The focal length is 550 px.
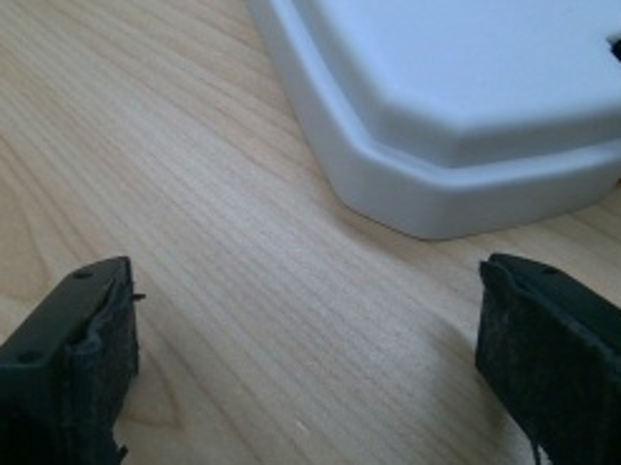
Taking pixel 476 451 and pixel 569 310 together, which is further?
pixel 476 451

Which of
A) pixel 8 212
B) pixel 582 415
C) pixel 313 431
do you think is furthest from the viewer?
pixel 8 212

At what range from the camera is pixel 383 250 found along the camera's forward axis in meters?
0.120

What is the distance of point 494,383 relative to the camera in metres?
0.099

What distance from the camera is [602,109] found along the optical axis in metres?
0.109

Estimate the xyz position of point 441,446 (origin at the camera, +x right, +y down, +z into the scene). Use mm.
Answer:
(23, 38, 98)

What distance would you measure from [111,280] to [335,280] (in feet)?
0.164

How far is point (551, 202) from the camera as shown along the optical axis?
0.121m

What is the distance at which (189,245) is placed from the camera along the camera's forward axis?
0.117m

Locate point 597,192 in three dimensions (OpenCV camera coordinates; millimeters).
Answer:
(61, -9, 124)

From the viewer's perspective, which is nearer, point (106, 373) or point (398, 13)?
point (106, 373)

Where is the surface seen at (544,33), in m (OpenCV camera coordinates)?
(0.047, -0.040, 0.117)

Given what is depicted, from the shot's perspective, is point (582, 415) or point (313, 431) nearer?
point (582, 415)

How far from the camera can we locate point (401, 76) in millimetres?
107

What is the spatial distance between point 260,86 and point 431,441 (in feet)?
0.313

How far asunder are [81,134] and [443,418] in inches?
4.11

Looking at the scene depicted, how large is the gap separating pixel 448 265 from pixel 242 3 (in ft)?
0.328

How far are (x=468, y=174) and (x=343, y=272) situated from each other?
31 mm

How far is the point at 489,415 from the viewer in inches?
4.01

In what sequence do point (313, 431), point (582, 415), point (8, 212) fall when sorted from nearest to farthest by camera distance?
point (582, 415) < point (313, 431) < point (8, 212)

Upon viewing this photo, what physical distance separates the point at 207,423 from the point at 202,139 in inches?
2.70

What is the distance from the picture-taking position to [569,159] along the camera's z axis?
113mm

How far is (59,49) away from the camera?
148mm
